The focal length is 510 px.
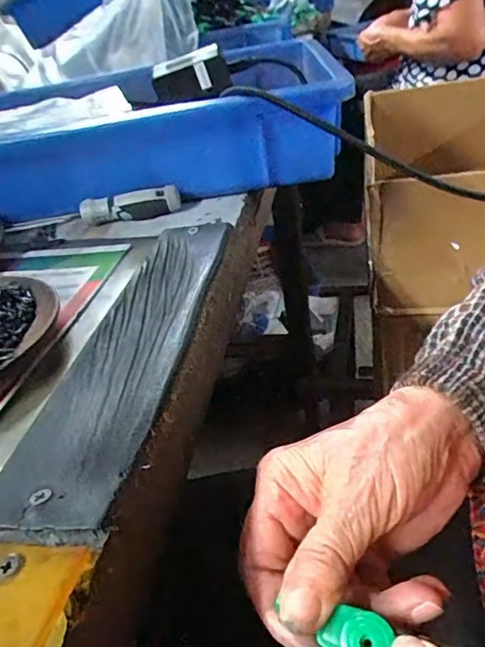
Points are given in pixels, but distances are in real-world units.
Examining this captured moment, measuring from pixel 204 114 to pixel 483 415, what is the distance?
0.921ft

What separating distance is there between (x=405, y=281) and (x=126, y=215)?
31.6cm

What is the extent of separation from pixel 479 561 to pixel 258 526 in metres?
0.125

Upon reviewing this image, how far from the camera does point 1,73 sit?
118.4 cm

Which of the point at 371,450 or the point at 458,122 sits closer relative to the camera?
the point at 371,450

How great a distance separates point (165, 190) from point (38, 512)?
0.287 metres

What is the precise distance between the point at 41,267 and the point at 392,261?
1.194 ft

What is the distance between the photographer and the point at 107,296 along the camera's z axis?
307mm

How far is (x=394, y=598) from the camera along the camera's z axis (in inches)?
7.61

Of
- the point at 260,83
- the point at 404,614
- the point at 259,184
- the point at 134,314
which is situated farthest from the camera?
the point at 260,83

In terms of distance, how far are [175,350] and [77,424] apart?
5.4 cm

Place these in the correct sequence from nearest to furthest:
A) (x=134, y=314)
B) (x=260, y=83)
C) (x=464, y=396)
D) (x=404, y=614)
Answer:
(x=404, y=614), (x=464, y=396), (x=134, y=314), (x=260, y=83)

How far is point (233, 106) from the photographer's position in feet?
1.194

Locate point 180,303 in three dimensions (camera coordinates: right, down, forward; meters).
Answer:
(-0.033, -0.011, 0.267)

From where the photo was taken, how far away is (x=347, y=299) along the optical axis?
3.382ft

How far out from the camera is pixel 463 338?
0.810 ft

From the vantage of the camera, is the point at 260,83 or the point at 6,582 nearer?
the point at 6,582

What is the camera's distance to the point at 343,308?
104.2 cm

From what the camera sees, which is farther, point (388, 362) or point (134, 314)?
point (388, 362)

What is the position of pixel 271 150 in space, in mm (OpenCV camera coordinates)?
(22, -130, 381)

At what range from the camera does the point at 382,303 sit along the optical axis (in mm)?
594

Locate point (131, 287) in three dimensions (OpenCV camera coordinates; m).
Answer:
(-0.063, -0.021, 0.288)

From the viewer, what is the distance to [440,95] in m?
0.837
